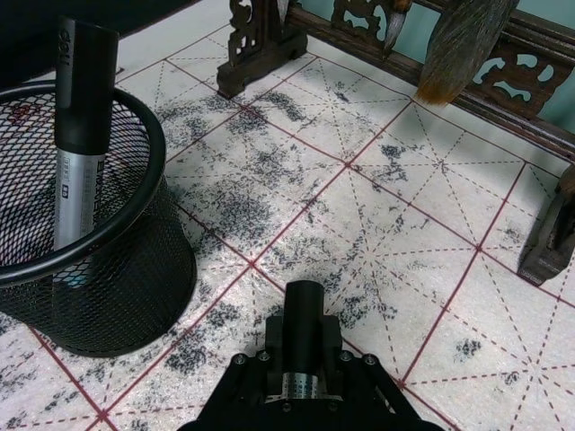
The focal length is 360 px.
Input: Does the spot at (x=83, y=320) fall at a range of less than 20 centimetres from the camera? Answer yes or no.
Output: Yes.
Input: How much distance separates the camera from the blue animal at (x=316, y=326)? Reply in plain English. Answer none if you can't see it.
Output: none
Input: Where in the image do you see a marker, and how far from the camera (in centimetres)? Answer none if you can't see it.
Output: (x=79, y=157), 13.2 centimetres
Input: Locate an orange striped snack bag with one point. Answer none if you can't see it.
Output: none
